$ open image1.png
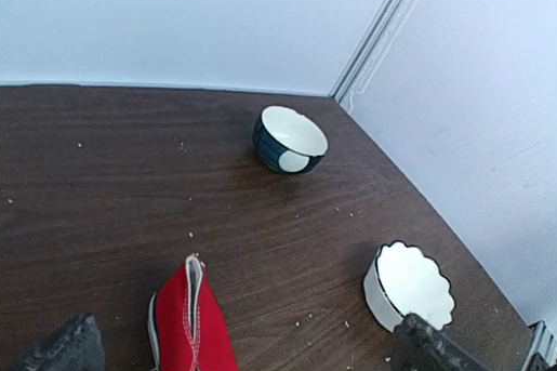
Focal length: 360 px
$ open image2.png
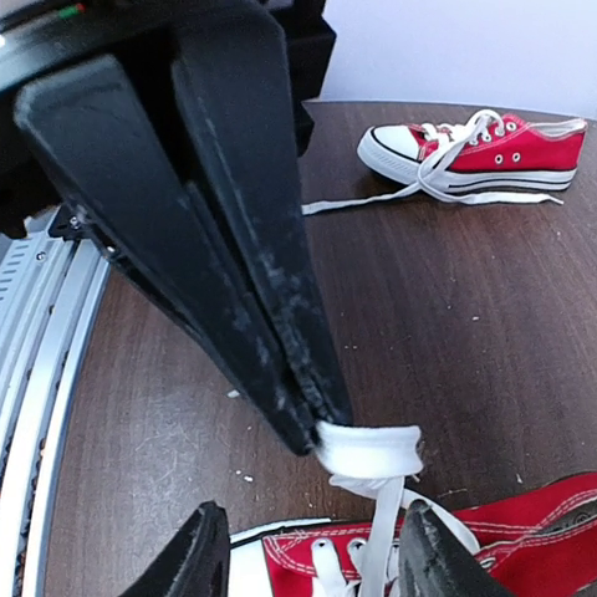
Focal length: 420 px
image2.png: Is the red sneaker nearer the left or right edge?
Right

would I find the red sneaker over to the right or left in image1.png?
Left

